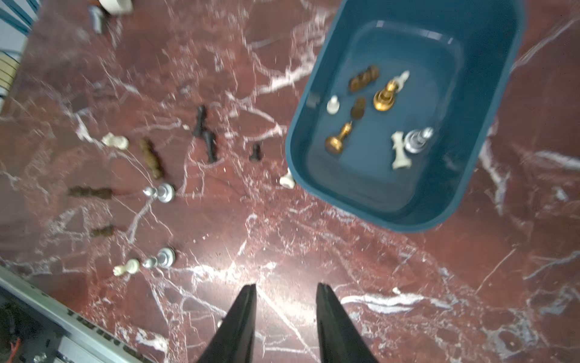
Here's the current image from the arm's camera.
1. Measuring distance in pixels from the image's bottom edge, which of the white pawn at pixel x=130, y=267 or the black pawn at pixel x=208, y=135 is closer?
the white pawn
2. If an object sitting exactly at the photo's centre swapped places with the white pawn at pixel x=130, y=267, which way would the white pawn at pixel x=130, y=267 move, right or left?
right
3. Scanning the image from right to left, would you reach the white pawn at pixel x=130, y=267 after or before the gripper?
after
